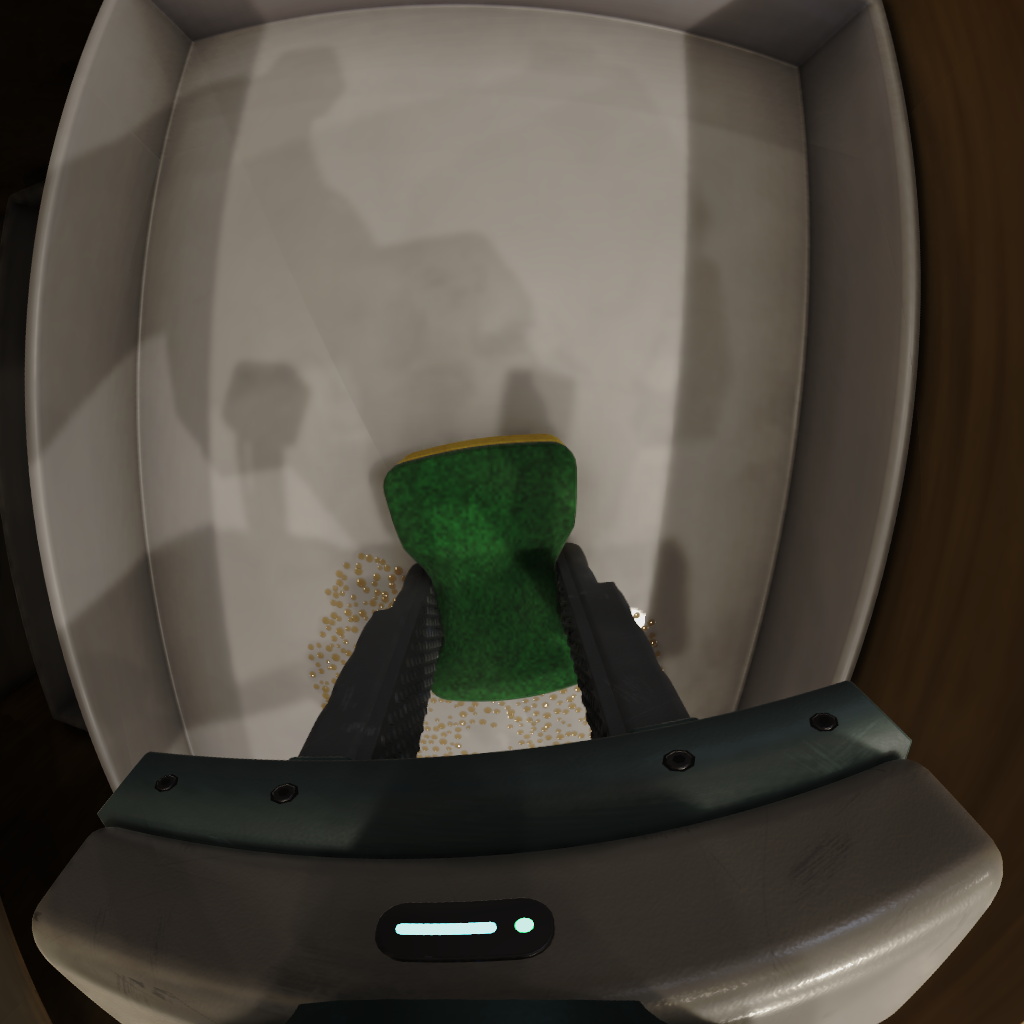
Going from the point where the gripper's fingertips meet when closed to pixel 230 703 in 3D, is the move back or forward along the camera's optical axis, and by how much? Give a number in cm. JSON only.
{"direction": "forward", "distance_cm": 2.3}

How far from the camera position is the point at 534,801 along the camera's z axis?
0.204 feet

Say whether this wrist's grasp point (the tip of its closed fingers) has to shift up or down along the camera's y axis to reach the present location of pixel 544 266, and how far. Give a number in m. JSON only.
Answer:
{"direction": "up", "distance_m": 0.121}

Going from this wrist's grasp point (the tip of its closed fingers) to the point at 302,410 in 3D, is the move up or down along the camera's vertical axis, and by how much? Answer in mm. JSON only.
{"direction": "up", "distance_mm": 68}

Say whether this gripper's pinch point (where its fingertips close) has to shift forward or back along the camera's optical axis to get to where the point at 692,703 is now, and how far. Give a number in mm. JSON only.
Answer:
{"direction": "forward", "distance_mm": 27}

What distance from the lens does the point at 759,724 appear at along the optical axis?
0.225 ft

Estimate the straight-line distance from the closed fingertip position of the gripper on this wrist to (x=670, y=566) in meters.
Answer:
0.074

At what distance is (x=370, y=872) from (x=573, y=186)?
21.6 centimetres

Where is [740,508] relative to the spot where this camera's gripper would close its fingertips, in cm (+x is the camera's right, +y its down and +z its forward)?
(10.4, -2.9, 0.3)

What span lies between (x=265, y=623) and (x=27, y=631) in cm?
39.5

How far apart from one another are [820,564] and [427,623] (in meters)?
0.150

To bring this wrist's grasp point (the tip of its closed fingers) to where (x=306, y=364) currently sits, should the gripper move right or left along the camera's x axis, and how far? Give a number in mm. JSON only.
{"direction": "left", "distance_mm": 76}

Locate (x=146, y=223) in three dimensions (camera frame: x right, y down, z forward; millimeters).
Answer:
(-165, -130, 169)

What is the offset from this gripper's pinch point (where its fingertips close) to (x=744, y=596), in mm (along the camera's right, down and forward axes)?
(112, 11, 13)

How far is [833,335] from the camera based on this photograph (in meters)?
0.171

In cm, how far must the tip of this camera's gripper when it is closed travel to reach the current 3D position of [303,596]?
8.7

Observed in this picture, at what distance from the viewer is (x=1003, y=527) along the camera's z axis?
0.099m

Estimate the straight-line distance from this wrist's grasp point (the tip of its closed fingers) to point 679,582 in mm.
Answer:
79

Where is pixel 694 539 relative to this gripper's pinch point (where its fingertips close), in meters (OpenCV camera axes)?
(0.083, -0.016, 0.006)

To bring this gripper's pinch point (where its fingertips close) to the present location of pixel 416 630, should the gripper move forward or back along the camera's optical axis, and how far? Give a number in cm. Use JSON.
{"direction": "back", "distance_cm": 5.9}
